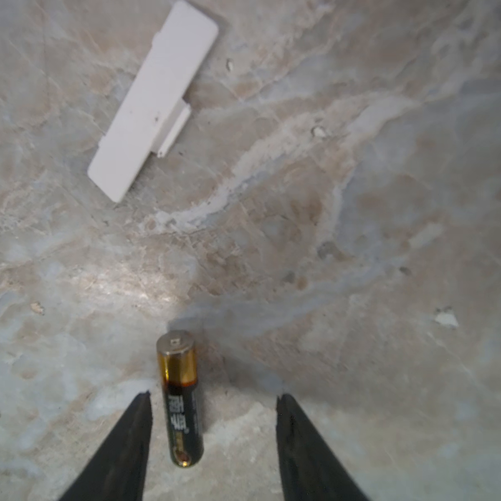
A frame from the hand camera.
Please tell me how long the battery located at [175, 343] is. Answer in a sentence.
Based on the photo, the length of the battery located at [175, 343] is estimated at 51 mm.

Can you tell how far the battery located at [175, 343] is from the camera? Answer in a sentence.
The camera sees the battery located at [175, 343] at a depth of 103 mm.

